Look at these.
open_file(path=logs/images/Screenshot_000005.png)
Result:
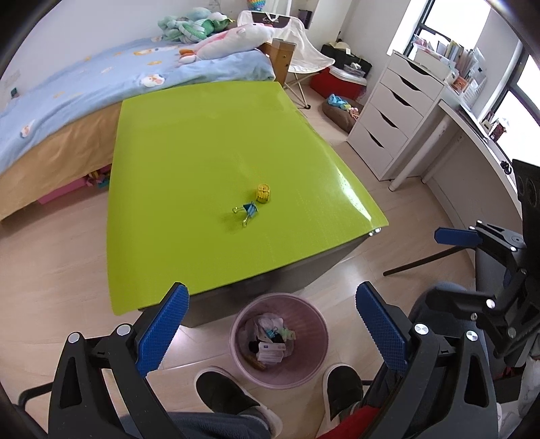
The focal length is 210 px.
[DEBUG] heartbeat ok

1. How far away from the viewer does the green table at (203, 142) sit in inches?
14.0 in
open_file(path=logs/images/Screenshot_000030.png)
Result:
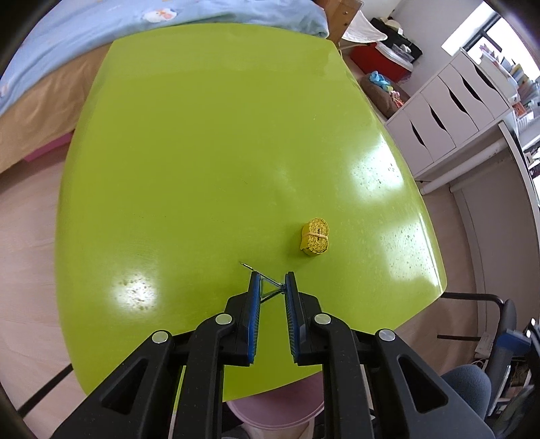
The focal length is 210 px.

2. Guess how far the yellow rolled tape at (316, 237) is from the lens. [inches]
6.3 in
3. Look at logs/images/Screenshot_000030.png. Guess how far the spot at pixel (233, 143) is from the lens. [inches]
7.1 in
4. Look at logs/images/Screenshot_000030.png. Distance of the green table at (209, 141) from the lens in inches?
6.8 in
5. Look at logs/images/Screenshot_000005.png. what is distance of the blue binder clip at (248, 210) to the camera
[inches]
10.8 in
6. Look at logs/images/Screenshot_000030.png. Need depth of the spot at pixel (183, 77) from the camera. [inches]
7.5 in
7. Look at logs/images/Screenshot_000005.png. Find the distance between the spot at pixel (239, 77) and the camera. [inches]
21.2 in
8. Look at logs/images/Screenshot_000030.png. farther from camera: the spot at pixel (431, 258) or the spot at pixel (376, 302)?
the spot at pixel (431, 258)
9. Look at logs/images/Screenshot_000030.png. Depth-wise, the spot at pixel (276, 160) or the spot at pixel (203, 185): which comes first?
the spot at pixel (203, 185)
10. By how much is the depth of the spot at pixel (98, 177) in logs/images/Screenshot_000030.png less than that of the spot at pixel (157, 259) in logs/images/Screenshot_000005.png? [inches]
3.9 in
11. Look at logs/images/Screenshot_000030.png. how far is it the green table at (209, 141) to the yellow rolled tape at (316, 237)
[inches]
5.0 in
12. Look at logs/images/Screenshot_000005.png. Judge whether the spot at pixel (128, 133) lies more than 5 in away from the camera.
yes
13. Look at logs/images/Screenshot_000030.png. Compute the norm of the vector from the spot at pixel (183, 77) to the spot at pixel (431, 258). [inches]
15.7 in
